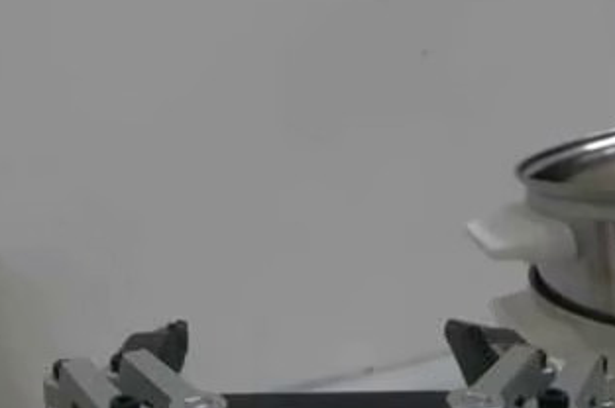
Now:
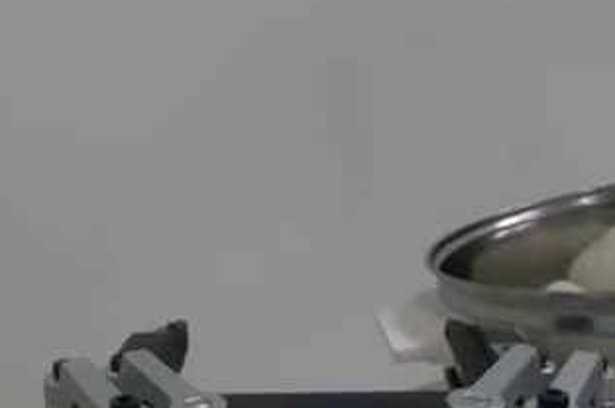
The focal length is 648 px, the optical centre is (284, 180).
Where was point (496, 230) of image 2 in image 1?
[583, 153]
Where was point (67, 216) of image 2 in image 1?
[151, 146]
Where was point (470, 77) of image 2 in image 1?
[544, 13]
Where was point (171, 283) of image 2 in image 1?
[248, 211]
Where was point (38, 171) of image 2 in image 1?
[124, 103]
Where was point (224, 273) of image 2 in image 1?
[299, 202]
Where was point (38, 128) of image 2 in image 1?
[124, 61]
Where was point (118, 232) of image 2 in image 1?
[199, 161]
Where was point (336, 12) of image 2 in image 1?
out of view
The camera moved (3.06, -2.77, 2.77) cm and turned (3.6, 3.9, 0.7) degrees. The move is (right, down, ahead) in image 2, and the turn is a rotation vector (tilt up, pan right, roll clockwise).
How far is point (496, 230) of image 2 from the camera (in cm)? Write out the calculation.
Match in image 1: (583, 153)
Lens distortion: small
Without the rotation = (583, 153) rotated by (-3.6, -3.9, -0.7) degrees = (531, 191)
Shift in y = 191 - 230 = -39 px
Pixels from centre = 191 - 180 = 11 px
Depth = (focal length * move down - pixels from centre * move ahead) / shift = (648 * (-2.77) - 11 * 2.77) / (-39) = (-1794.96 - 30.47) / (-39) = -1825.43 / (-39) = 46.8 cm
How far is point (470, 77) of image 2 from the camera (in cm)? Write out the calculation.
Match in image 1: (544, 13)
Lens distortion: small
Without the rotation = (544, 13) rotated by (-3.6, -3.9, -0.7) degrees = (489, 56)
Shift in y = 56 - 77 = -21 px
Pixels from centre = 56 - 180 = -124 px
Depth = (focal length * move down - pixels from centre * move ahead) / shift = (648 * (-2.77) - (-124) * 2.77) / (-21) = (-1794.96 - (-343.48)) / (-21) = -1451.48 / (-21) = 69.1 cm
